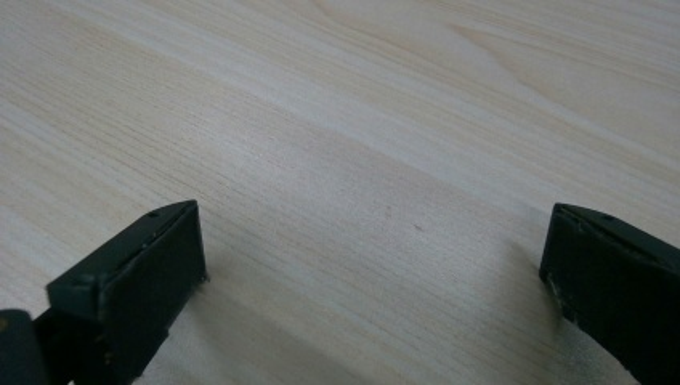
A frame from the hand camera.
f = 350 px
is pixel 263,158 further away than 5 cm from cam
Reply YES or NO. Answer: YES
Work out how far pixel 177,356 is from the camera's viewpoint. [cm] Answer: 9.0 cm
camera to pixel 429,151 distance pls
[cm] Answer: 11.8 cm
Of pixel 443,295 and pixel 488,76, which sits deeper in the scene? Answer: pixel 488,76
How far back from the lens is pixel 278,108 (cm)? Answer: 12.6 cm
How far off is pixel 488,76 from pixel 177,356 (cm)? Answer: 13.8 cm
